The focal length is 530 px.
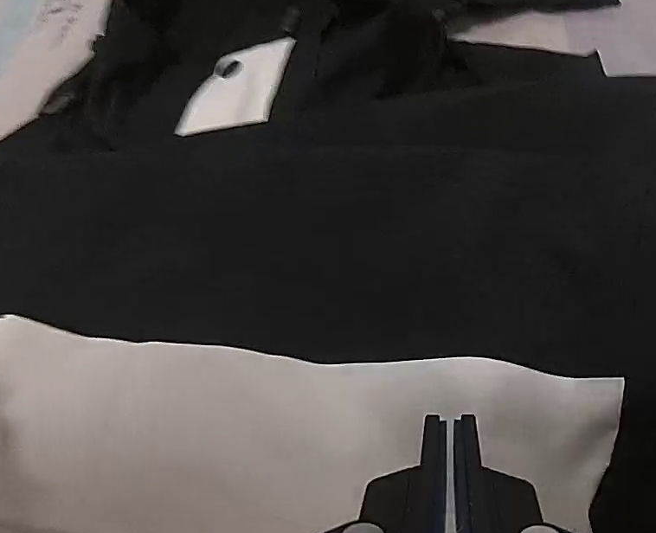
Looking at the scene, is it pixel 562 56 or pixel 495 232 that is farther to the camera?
pixel 562 56

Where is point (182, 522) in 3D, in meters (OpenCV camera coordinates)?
(-0.053, 0.083, 0.160)

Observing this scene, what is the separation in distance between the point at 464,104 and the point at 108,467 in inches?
7.74

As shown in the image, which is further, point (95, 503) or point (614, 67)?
point (614, 67)

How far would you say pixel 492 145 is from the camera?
0.194 m

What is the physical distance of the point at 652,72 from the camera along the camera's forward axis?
0.735 ft

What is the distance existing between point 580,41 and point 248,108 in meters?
0.182

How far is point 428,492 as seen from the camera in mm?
89

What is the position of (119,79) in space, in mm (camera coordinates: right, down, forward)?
(-139, -120, 312)

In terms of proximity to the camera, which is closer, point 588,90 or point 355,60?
point 588,90

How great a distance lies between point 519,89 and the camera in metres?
0.197

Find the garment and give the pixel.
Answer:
[350, 259]

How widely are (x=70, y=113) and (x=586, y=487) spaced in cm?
36.6

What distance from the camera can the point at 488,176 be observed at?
18.4 cm

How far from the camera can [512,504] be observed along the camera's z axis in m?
0.082

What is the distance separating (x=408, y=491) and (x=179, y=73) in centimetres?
29.1

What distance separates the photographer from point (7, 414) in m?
0.192

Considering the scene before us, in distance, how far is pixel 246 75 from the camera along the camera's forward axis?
290 mm
